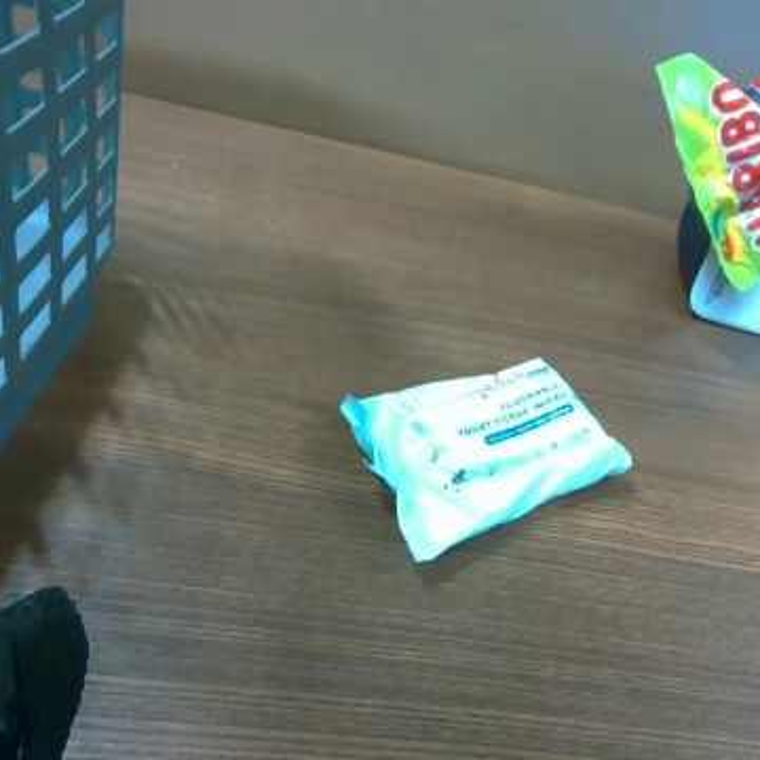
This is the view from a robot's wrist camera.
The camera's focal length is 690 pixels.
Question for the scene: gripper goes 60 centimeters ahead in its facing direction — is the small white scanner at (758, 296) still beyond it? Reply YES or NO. NO
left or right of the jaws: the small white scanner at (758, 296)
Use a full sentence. The lateral correction needed for the small white scanner at (758, 296) is to the right.
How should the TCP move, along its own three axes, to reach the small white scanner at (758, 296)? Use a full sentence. The TCP reaches the small white scanner at (758, 296) after a tool-frame translation of 21.7 centimeters to the right, 8.1 centimeters down and 37.6 centimeters forward.
